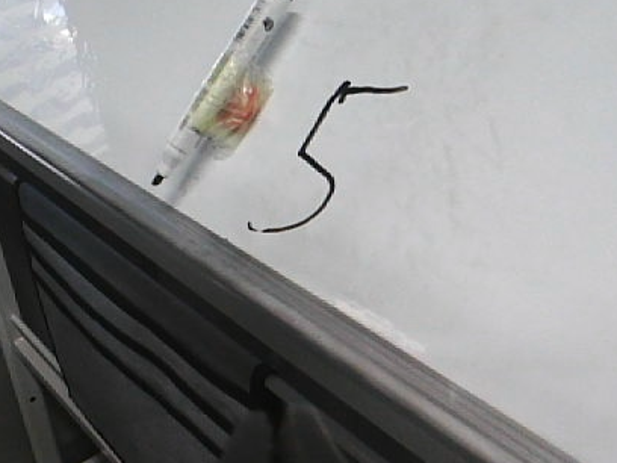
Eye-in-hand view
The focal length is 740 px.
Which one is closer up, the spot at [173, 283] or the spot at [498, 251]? The spot at [498, 251].
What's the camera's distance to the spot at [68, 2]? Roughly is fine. 58 centimetres.
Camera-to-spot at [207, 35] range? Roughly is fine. 46 centimetres.
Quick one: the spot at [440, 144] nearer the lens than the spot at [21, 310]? Yes.
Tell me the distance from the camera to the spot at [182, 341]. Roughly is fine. 55 centimetres.
